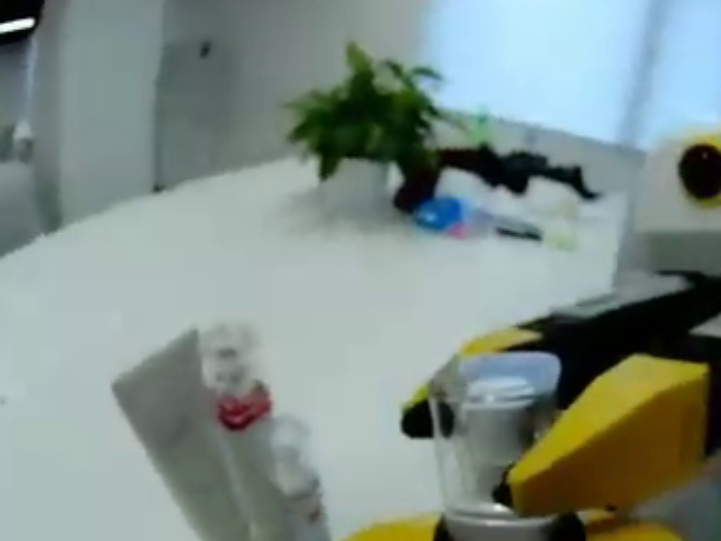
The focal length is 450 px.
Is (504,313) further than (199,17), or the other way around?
(199,17)

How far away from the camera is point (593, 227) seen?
42.57 inches

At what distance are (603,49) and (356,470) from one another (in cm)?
214.5

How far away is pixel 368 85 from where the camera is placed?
950mm

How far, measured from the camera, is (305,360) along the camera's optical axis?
520mm

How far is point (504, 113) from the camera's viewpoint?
6.787ft

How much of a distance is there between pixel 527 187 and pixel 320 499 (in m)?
1.159

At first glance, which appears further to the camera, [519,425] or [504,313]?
[504,313]

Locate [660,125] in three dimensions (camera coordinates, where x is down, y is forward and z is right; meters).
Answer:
(-0.741, 1.694, 1.351)

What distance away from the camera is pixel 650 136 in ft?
5.706

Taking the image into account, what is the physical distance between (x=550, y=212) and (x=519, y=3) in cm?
143.5

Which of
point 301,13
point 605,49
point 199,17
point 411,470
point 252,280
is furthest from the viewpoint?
point 199,17

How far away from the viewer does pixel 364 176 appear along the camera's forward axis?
0.999m

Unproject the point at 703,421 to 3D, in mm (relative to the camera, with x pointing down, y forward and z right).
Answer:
(32, 71, 71)

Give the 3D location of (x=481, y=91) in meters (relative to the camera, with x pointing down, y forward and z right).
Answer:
(-0.914, 2.086, 0.555)

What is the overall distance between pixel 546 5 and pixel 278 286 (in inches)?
77.71

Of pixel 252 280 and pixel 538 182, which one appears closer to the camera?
pixel 252 280

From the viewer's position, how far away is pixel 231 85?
9.163ft

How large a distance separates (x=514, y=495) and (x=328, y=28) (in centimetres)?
272.4

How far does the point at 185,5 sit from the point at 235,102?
105.3 centimetres

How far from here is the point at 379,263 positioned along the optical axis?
78.3 cm

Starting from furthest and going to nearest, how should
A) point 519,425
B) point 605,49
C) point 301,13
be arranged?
point 301,13 > point 605,49 > point 519,425

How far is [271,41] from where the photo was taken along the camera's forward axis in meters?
2.553
